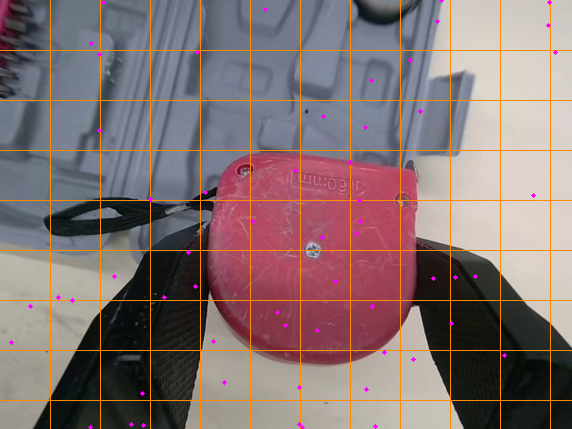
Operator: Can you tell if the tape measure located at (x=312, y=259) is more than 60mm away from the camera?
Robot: Yes.
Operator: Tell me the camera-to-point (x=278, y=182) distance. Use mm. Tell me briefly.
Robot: 96mm or so.
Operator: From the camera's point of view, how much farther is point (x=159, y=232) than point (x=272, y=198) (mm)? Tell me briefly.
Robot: Point (x=159, y=232) is farther by 69mm.
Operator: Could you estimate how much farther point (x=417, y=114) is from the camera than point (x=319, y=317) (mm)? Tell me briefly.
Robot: That's about 81mm.
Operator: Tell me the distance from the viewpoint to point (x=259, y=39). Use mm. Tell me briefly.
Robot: Maybe 175mm.
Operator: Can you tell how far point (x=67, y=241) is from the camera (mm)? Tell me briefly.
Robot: About 150mm from the camera.
